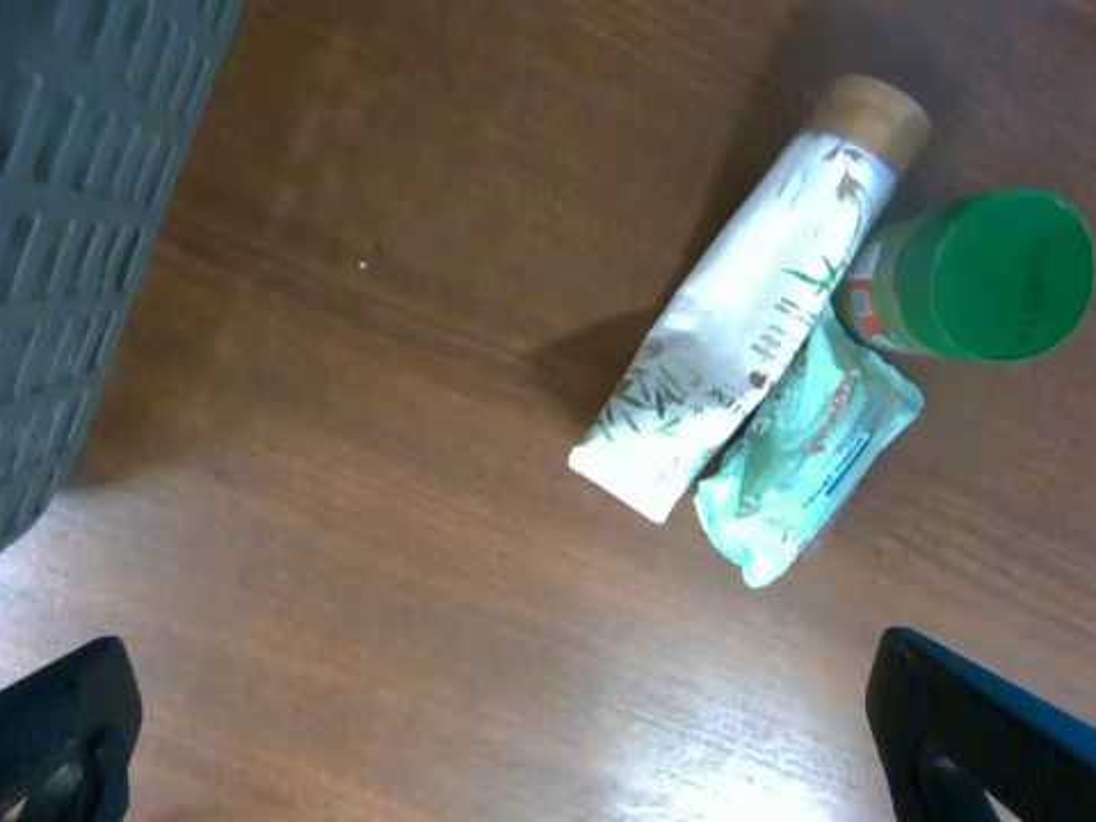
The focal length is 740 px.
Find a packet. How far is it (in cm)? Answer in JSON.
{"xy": [843, 403], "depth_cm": 32.4}
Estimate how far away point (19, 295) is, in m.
0.229
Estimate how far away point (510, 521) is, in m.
0.374
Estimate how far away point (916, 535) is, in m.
0.382
